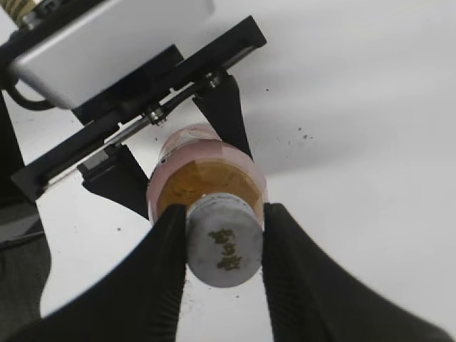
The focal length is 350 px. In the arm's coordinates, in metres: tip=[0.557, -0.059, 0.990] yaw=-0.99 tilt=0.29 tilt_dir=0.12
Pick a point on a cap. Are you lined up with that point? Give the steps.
Cap: pixel (224, 250)
Going straight down, the gripper lands at: (226, 230)
Gap right in the image ≈ -0.001 m
Gap up in the image ≈ -0.005 m
Image right, in the arm's axes = (cos(yaw), sin(yaw)) = (cos(-0.99), sin(-0.99)) = (0.549, -0.836)
Image up, in the arm's axes = (-sin(yaw), cos(yaw)) = (0.836, 0.549)
Move = gap right · image right + gap up · image up = -0.001 · (0.549, -0.836) + (-0.005) · (0.836, 0.549) = (-0.005, -0.002) m
Target = tip + move = (0.557, -0.059) + (-0.005, -0.002) = (0.552, -0.061) m
Distance to move = √((-0.005)² + (-0.002)²) = 0.005 m
Lined up (within 0.02 m)? 0.005 < 0.02, so yes
